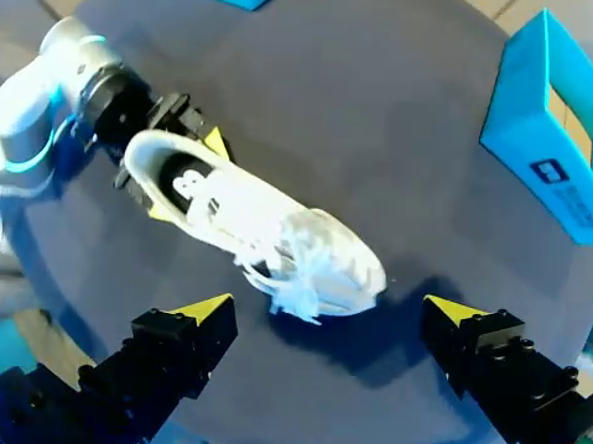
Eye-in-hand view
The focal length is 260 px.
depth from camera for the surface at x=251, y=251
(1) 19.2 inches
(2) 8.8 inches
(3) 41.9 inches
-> 2
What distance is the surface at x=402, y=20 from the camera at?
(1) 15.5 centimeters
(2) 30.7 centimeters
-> 2
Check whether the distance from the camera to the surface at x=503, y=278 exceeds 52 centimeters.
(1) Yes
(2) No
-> 2
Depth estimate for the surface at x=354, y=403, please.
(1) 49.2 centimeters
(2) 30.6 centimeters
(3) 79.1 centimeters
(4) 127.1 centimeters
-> 2
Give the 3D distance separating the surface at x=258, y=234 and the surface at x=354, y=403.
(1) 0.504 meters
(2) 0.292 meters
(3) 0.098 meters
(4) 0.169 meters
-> 2
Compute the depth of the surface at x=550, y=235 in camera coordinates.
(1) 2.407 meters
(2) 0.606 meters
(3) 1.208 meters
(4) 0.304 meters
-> 4
